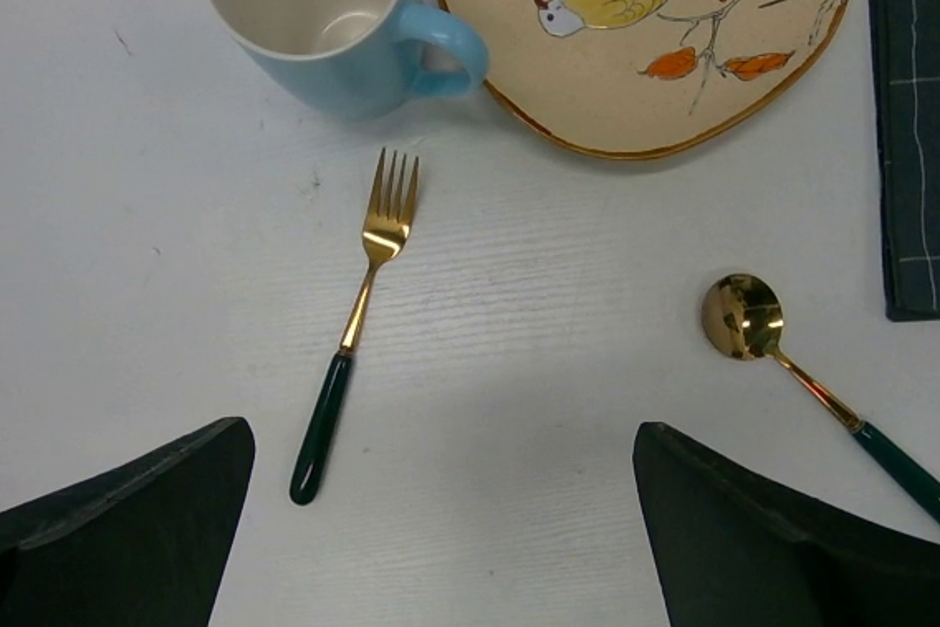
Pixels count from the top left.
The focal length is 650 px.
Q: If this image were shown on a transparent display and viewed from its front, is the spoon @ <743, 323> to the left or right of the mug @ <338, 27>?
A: right
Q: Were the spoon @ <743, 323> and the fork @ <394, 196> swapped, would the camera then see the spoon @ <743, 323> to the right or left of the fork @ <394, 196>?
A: left
